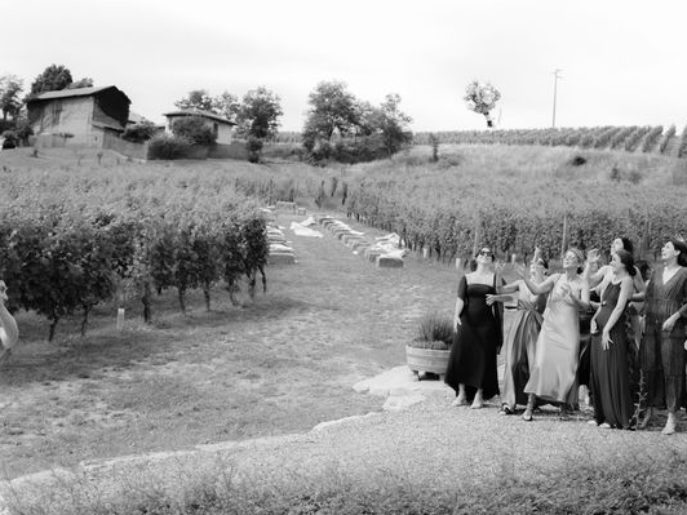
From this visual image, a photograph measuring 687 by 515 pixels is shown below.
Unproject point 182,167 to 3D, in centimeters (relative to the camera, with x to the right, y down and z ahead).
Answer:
(-1086, -610, 5617)

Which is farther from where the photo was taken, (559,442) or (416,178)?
(416,178)

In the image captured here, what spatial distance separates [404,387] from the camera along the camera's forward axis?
10.8 m

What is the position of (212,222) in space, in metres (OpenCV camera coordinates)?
(-2.79, -0.74, 17.70)

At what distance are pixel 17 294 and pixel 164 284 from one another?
12.1 feet

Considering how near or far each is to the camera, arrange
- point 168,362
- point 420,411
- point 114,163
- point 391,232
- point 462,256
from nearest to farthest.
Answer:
point 420,411
point 168,362
point 462,256
point 391,232
point 114,163

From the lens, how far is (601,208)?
1157 inches

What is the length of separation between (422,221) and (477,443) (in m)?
23.3

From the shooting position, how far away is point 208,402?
35.0 ft

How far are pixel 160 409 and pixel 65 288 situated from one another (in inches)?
168

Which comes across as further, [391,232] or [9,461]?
[391,232]

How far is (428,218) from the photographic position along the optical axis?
29731 millimetres

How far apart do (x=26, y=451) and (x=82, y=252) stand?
600 cm

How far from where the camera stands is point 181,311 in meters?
16.9

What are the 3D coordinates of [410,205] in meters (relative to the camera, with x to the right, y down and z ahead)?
(2.64, -2.05, 33.19)

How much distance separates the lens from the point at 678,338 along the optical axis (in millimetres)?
8222

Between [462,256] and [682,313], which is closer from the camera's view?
[682,313]

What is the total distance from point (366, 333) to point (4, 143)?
5146 centimetres

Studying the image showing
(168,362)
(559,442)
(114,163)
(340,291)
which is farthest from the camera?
(114,163)

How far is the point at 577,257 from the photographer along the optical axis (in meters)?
8.79

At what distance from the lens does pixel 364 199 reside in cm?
4428

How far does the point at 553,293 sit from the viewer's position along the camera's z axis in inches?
349

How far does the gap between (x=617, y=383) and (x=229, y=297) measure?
11956 millimetres
